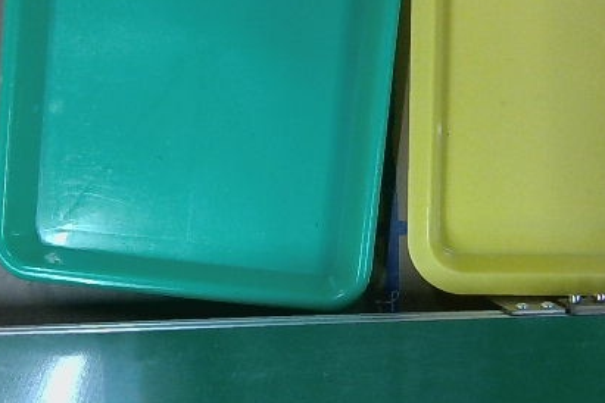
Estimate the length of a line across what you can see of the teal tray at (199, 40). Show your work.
Actual size ≈ 24.9 cm
Edge pixels: (2, 69), (387, 101)
Size in the image = √((387 − 2)² + (101 − 69)²) = 386 px
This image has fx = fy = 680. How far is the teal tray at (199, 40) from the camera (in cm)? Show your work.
Distance = focal length × actual size ÷ size in the image = 680 × 24.9 ÷ 386 = 43.9 cm
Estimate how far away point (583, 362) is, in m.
0.398
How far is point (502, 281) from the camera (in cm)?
43.8
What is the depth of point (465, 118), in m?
0.455
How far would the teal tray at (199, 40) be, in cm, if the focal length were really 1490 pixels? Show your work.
Distance = focal length × actual size ÷ size in the image = 1490 × 24.9 ÷ 386 = 96.1 cm
